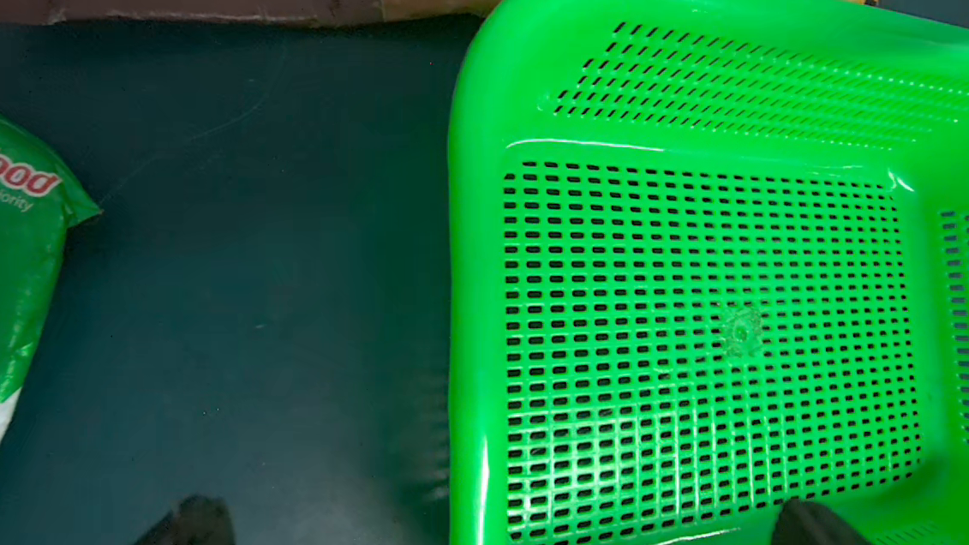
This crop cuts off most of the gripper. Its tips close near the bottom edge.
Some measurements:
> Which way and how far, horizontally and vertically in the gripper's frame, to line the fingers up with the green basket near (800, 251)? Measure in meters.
right by 0.169 meters, down by 0.079 meters
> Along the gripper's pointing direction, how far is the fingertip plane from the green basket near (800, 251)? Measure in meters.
0.219 meters
